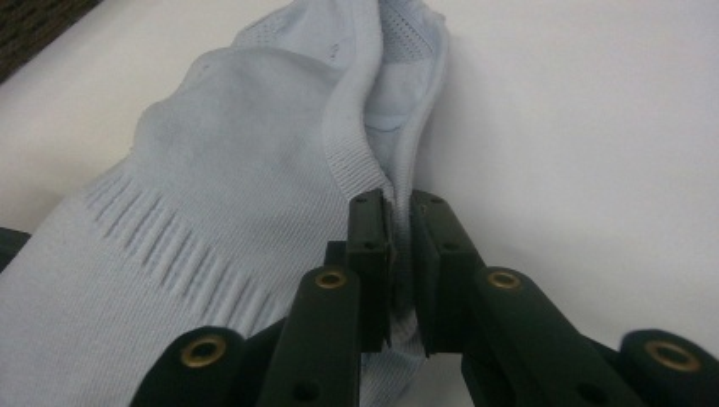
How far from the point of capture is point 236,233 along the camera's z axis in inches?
4.35

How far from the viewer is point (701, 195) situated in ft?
0.50

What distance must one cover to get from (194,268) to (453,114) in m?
0.15

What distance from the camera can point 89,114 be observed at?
263 millimetres

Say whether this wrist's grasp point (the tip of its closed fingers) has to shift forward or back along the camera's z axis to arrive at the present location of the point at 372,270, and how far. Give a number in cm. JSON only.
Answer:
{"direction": "back", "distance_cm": 3.6}

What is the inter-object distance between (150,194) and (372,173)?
0.233 ft

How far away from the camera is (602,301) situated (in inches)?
5.48

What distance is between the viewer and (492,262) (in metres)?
0.15

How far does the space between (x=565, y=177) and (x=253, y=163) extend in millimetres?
137

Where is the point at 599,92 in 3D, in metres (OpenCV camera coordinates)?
(0.124, -0.057, 0.189)

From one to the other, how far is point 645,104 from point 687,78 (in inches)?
1.04

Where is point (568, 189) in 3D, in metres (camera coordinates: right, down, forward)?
(0.094, -0.006, 0.165)

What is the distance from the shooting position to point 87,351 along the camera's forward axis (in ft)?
0.32

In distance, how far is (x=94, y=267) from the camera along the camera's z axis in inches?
4.15

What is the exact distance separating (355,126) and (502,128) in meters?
0.10

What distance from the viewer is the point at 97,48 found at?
0.31 m

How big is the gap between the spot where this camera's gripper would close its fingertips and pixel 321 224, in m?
0.02

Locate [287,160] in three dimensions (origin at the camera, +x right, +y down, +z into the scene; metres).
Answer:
(-0.026, -0.015, 0.133)

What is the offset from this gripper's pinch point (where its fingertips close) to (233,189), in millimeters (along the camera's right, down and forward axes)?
(-50, -11, 8)

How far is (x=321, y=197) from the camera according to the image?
124 mm

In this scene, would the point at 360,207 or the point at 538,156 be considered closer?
the point at 360,207

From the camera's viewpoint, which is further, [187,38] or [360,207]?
[187,38]

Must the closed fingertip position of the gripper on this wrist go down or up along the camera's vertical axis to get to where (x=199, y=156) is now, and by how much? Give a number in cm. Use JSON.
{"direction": "up", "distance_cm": 2.3}

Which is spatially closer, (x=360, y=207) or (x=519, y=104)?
(x=360, y=207)

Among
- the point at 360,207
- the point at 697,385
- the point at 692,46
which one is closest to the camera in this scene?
the point at 697,385

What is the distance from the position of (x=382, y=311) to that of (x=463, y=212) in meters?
0.10

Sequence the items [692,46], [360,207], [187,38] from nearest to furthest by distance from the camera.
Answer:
[360,207] → [692,46] → [187,38]
